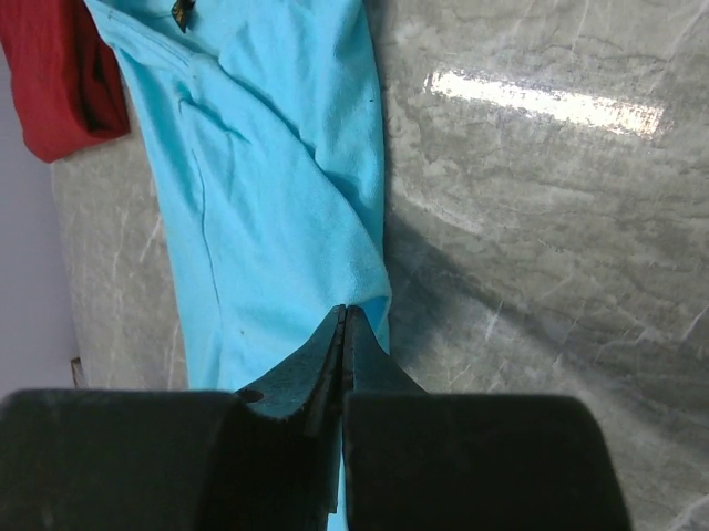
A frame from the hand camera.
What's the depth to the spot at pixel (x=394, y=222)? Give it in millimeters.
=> 176 mm.
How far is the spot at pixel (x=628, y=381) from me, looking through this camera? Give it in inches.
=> 5.0 in.
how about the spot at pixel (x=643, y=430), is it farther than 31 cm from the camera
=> No.
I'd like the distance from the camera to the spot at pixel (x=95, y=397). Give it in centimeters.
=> 3.4 cm.
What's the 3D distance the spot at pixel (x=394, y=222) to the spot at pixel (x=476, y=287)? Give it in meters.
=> 0.043 m.
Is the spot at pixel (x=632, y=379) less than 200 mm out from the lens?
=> Yes.
